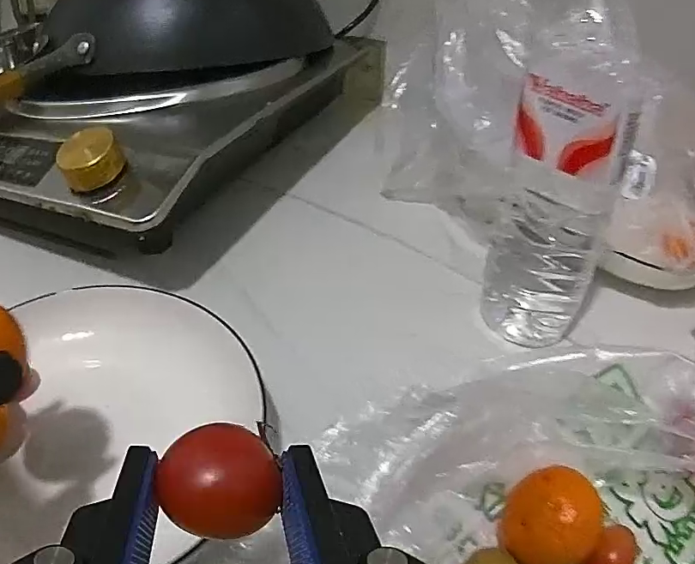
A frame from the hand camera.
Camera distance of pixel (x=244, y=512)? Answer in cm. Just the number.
10.4
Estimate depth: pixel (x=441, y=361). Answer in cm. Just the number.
28.9
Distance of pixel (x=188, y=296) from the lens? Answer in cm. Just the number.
31.4
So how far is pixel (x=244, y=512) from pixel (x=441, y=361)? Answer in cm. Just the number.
19.9
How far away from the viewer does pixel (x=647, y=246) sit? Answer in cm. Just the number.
32.8
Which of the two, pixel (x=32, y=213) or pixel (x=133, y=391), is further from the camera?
pixel (x=32, y=213)
